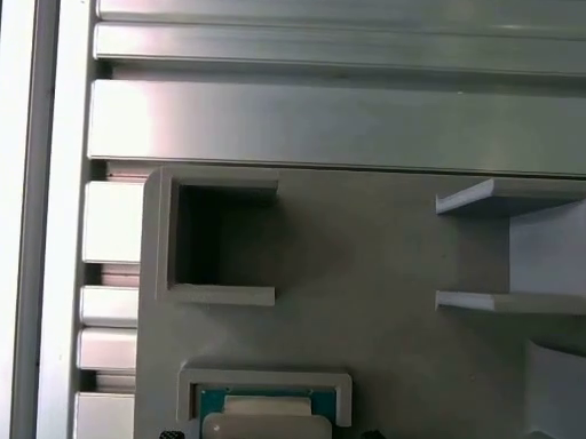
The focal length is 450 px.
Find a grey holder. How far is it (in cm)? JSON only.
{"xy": [557, 245], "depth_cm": 13.9}
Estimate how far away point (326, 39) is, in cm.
17.5
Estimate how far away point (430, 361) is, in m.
0.16
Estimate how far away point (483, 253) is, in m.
0.17
